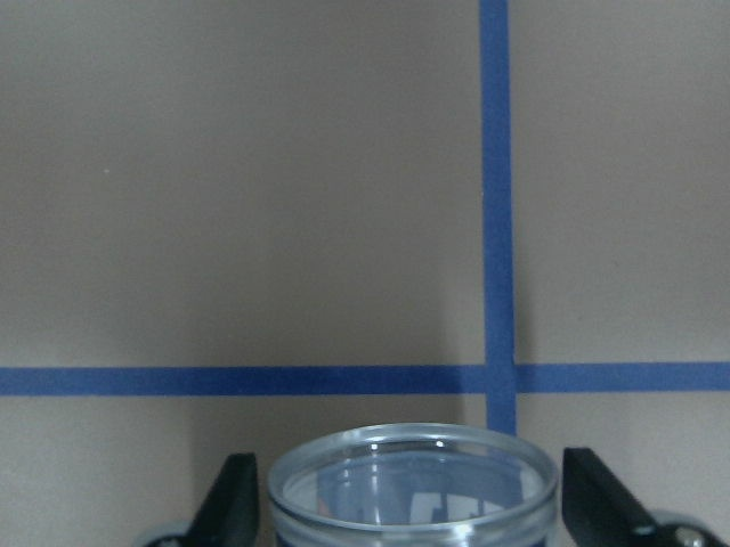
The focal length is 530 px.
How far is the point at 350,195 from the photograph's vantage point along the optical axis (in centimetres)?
18.9

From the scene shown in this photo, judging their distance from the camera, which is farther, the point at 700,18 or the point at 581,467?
the point at 700,18

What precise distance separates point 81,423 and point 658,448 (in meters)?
0.205

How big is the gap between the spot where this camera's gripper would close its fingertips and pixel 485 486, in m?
0.033

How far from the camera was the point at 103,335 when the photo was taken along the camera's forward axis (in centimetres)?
18.9

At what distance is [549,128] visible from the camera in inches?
7.37

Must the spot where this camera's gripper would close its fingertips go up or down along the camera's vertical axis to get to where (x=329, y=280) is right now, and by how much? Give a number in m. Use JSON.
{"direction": "up", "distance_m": 0.056}

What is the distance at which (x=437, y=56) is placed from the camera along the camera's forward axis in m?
0.189

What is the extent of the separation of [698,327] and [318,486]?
14.2 cm

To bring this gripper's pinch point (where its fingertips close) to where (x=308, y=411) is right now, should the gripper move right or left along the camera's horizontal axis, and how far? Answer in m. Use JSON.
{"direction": "left", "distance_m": 0.033}

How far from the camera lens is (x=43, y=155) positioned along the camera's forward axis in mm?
191

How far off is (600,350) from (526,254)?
42mm

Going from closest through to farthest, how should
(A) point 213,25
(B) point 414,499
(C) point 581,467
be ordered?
(C) point 581,467 → (B) point 414,499 → (A) point 213,25

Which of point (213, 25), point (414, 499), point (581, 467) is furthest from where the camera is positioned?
point (213, 25)

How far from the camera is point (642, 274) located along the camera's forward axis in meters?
0.186

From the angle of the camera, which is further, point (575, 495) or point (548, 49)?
point (548, 49)

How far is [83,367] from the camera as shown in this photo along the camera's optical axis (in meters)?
0.189

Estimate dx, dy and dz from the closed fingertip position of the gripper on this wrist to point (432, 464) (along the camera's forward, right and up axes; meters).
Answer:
(0.018, 0.010, -0.006)

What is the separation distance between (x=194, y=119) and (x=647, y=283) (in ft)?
0.562

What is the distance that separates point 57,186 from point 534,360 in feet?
0.596

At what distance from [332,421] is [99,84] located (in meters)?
0.147

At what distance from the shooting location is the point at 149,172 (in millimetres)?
191

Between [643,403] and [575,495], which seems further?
[643,403]

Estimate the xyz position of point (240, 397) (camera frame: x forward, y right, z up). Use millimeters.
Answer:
(187, -45, -43)

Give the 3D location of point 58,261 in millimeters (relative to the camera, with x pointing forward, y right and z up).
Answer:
(190, -111, 5)

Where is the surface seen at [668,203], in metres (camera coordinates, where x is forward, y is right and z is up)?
(0.187, 0.107, 0.026)

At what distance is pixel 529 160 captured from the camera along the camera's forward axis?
18.7 cm
